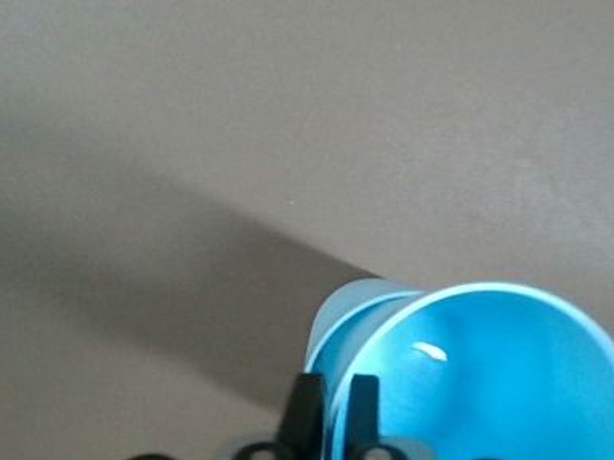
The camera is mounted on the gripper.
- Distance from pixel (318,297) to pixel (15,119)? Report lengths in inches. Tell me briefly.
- Best guess: 6.0in.
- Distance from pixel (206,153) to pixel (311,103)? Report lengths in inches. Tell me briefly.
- Best guess: 2.1in.
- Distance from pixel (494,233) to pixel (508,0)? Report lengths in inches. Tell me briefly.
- Best guess: 4.4in.
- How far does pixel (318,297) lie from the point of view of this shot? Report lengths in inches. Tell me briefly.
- 11.6in from the camera.
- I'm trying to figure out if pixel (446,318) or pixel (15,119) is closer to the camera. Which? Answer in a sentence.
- Pixel (446,318) is closest.
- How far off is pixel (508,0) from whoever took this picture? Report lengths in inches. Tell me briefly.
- Somewhere near 11.1in.
